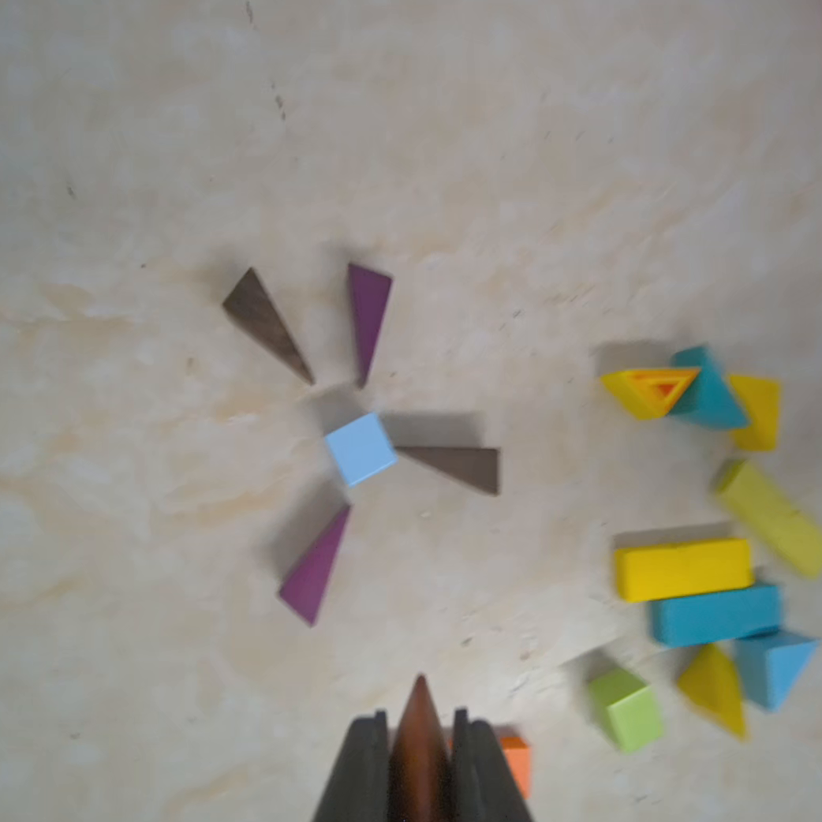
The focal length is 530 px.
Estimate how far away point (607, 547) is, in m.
0.344
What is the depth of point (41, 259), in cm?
28.6
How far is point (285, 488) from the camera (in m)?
0.307
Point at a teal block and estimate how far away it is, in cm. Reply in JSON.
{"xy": [710, 407], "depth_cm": 32.9}
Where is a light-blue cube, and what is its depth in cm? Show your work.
Location: (363, 450)
Edges: (335, 462), (387, 436)
Size in the image = √((387 - 335)² + (462 - 436)²) = 58 px
Real size ≈ 3.1 cm
Distance from the camera = focal length × real size / size in the image = 530 × 3.1 / 58 = 28.3 cm
